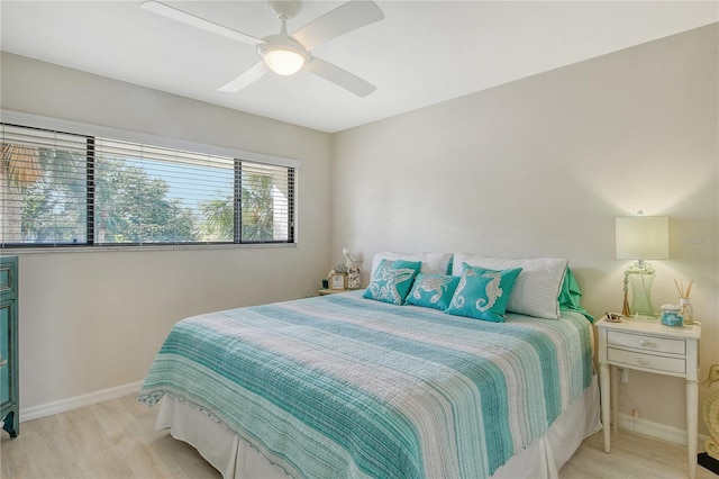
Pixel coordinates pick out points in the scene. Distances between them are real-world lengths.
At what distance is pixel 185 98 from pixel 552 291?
336 cm

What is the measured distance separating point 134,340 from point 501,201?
3.28 meters

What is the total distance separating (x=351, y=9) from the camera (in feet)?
5.24

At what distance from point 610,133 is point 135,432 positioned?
3768mm

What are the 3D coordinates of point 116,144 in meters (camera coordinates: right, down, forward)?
(-1.96, -0.77, 3.00)

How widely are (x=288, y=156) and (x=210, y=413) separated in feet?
9.42

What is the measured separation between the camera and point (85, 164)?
113 inches

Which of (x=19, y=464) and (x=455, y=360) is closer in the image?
(x=455, y=360)

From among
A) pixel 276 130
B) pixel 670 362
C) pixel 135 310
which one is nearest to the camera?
pixel 670 362

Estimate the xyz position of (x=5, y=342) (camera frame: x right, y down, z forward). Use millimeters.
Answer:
(-2173, 630, 2283)

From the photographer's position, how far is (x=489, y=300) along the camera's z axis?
2.40 meters

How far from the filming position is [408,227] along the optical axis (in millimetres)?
3828

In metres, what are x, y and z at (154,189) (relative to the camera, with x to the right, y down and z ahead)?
(-1.77, -0.43, 3.22)

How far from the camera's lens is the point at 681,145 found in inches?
91.8

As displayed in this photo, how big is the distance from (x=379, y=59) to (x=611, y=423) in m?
2.93

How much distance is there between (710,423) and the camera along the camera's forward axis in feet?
6.89

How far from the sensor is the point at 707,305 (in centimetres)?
225

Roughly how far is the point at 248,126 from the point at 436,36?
2.17 metres

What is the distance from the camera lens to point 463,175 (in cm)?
339

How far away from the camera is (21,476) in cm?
197

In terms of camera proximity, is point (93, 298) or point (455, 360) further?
point (93, 298)

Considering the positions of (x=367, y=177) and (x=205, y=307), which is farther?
(x=367, y=177)

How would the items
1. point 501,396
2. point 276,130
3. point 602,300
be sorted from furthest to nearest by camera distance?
point 276,130, point 602,300, point 501,396
